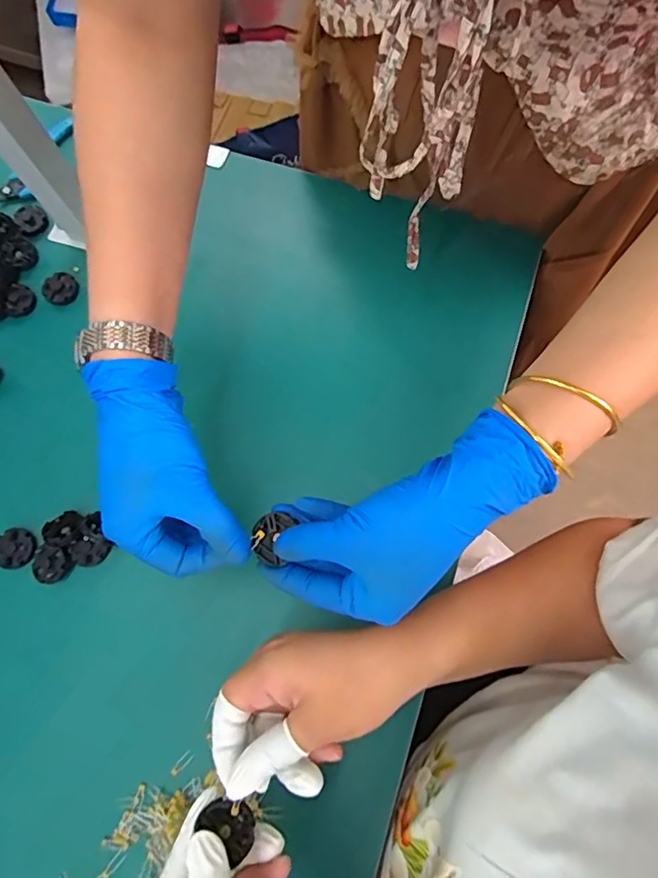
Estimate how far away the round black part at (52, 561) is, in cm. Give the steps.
Edges: (31, 564), (74, 564)
Actual size ~ 3.4 cm
Size in pixels = 74 - 31 = 43 px
Focal length ~ 550 px
Depth = focal length * actual size / size in pixels = 550 * 3.4 / 43 = 43.5 cm
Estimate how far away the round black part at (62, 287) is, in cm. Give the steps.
Edges: (41, 289), (79, 289)
Actual size ~ 3.6 cm
Size in pixels = 79 - 41 = 38 px
Depth = focal length * actual size / size in pixels = 550 * 3.6 / 38 = 52.1 cm
